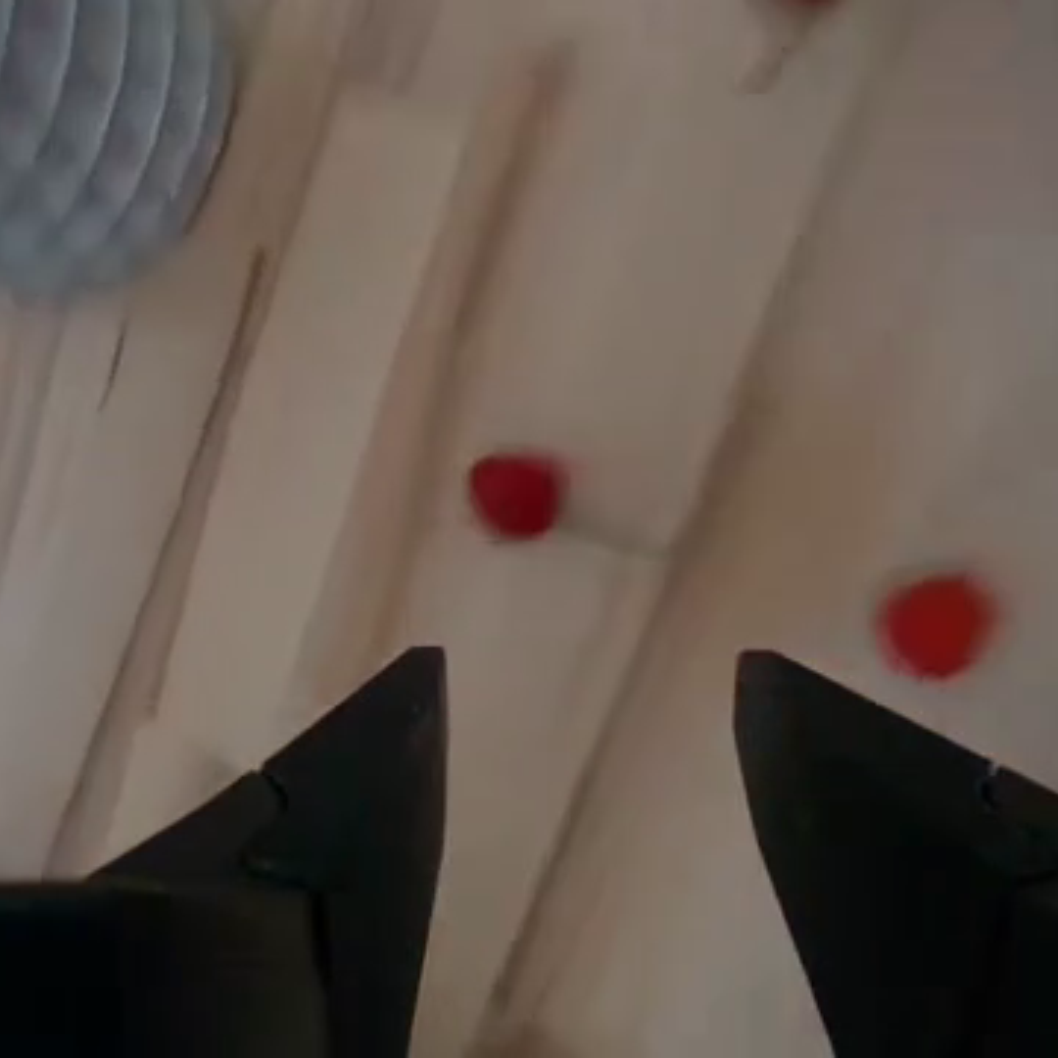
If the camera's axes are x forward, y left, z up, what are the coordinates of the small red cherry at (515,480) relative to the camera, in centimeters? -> (25.7, -0.3, 1.6)
